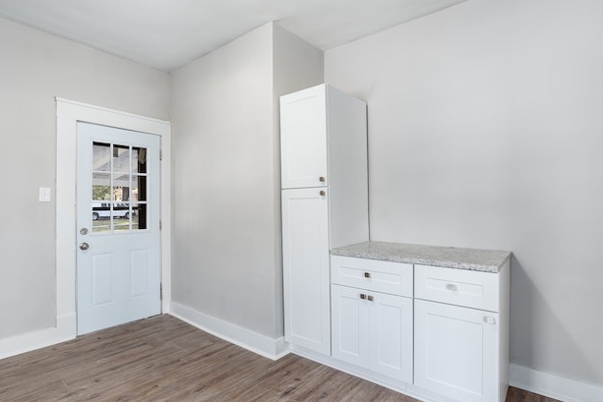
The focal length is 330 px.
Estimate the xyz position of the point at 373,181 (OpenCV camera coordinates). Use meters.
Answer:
(0.60, -0.16, 2.80)

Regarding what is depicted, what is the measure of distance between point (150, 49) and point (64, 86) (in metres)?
0.81

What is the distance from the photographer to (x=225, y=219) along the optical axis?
10.1 ft

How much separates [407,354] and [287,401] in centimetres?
79

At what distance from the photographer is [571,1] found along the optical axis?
6.53ft

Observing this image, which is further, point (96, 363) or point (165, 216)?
point (165, 216)

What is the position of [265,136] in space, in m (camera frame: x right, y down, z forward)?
(-0.29, -0.53, 2.73)

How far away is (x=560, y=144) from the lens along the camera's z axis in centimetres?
202

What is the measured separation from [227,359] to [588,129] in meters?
2.87

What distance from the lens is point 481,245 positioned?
2.28 metres

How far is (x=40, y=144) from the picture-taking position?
9.34 feet

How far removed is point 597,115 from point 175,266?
148 inches

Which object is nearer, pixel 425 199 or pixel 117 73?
pixel 425 199

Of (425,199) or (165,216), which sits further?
(165,216)

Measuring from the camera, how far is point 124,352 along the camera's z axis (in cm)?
274

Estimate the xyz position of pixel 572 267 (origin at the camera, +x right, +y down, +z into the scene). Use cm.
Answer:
(161, 40, 198)

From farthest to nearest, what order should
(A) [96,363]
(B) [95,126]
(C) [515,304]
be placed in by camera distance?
(B) [95,126], (A) [96,363], (C) [515,304]

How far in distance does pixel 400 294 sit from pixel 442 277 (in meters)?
0.28

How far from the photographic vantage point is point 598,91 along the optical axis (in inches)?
75.3

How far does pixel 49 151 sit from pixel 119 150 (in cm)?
59

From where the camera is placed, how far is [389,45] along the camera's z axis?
2727 mm

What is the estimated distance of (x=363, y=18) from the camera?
2589 mm

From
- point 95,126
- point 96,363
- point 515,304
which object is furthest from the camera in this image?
point 95,126
